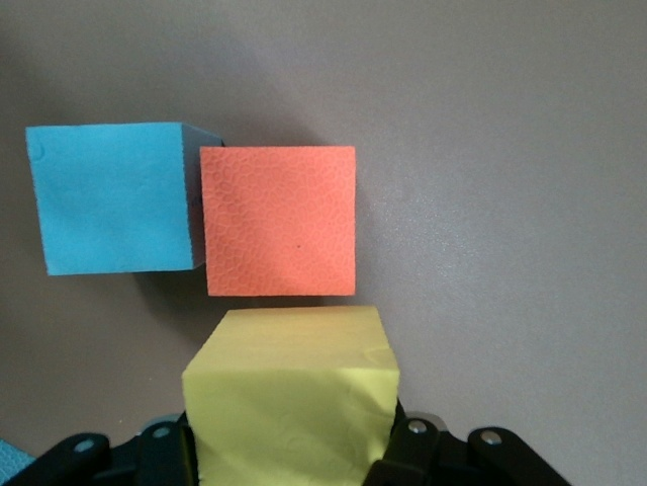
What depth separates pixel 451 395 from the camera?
0.750ft

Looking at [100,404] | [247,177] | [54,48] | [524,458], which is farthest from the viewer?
[100,404]

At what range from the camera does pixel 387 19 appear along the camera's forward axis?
19.6cm

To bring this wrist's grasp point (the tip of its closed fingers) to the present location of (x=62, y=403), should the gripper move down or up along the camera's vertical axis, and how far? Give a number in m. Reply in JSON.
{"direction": "down", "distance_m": 0.034}

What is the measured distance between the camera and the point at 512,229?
21.3 cm

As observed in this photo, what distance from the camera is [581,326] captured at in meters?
0.222

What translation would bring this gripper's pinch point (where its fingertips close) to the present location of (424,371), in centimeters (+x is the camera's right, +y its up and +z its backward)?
(6.8, -1.3, -6.2)

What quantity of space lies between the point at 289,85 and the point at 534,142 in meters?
0.132

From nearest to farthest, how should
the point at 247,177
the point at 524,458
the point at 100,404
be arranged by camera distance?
1. the point at 524,458
2. the point at 247,177
3. the point at 100,404

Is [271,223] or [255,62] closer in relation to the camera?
[271,223]

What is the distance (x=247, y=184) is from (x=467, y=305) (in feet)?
0.468

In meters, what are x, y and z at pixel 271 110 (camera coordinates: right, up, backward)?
(-0.028, 0.069, -0.203)

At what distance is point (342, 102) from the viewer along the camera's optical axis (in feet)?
0.664

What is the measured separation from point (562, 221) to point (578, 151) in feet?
0.124

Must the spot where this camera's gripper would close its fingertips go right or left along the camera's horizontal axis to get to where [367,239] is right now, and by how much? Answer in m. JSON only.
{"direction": "right", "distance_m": 0.033}

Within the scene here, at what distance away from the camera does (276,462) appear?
0.117 m

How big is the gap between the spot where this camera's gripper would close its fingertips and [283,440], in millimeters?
48

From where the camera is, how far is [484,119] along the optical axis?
0.204 meters

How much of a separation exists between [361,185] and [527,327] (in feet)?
0.410

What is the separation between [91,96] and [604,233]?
0.284 meters

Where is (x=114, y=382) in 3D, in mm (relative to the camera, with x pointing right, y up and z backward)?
(-123, -80, -226)

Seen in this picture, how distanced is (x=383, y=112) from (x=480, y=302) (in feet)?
0.384

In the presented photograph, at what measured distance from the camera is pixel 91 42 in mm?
196

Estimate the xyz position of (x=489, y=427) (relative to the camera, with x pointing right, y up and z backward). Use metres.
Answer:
(0.045, -0.050, -0.107)

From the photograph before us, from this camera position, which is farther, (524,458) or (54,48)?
(54,48)

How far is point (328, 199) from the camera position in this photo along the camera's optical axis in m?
0.150
